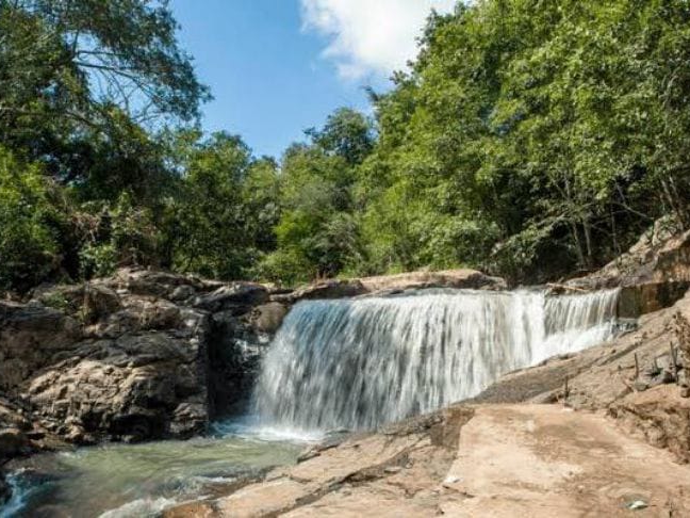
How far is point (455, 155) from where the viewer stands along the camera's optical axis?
18.4m

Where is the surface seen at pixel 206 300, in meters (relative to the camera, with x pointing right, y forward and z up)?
(-3.16, 13.59, -0.93)

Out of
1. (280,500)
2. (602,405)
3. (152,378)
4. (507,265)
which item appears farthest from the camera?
(507,265)

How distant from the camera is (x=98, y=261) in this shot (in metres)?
13.9

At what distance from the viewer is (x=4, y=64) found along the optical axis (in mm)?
11123

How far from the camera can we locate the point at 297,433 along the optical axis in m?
11.0

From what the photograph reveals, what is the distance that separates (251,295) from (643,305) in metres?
8.51

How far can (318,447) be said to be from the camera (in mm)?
5242

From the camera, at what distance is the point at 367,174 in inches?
1179

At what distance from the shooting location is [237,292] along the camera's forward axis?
1406 cm

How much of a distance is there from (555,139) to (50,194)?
42.5ft

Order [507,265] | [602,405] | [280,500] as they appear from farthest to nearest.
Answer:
[507,265], [602,405], [280,500]

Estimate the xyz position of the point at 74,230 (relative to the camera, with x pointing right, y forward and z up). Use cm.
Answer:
(-672, 1488, 70)

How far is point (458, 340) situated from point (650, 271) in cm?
337

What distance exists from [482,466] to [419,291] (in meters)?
10.4

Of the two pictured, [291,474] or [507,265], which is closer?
[291,474]

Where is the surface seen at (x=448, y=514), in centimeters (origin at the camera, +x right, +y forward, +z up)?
(50, 283, -122)

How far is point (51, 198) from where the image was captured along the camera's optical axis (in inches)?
609

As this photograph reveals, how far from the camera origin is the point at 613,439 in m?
3.82

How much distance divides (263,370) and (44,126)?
9.43 m

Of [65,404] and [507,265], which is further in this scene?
[507,265]

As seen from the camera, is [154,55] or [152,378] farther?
[154,55]

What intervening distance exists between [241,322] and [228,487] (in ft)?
26.2
